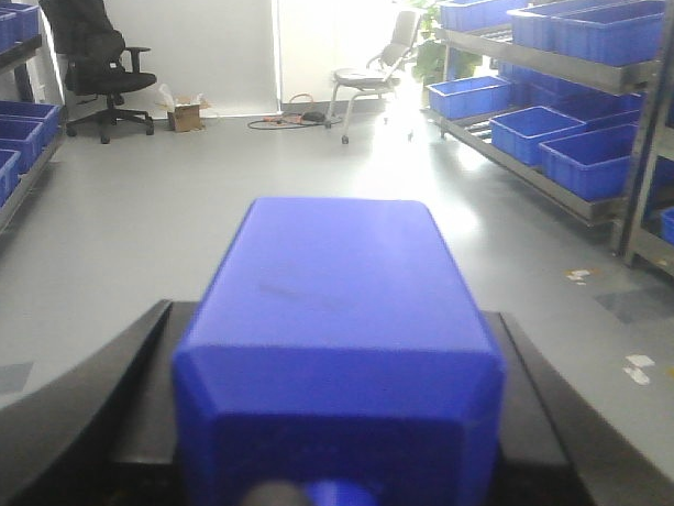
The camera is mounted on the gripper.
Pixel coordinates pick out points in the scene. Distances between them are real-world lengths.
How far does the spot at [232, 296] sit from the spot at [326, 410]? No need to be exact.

~3 cm

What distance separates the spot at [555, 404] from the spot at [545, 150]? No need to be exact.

I'd say 252 cm.

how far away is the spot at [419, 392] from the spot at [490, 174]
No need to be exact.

Roughly 321 cm in a straight line.

